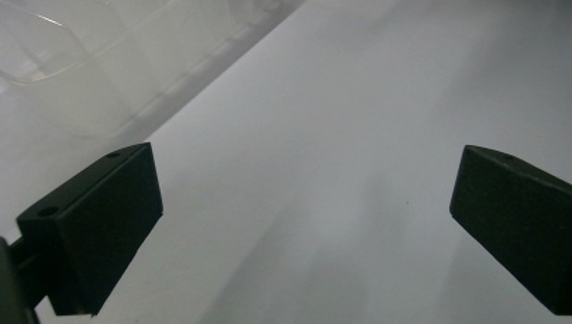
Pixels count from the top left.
Between pixel (482, 297) and pixel (444, 135), the greater distance from the camera belongs to pixel (444, 135).
In camera coordinates, pixel (290, 243) has a depth of 13.8 centimetres.
Taking pixel (159, 316) as the reference, pixel (350, 65) is farther away by 9.0 centimetres.
The distance between the lens and pixel (481, 159) is 8.2 centimetres.
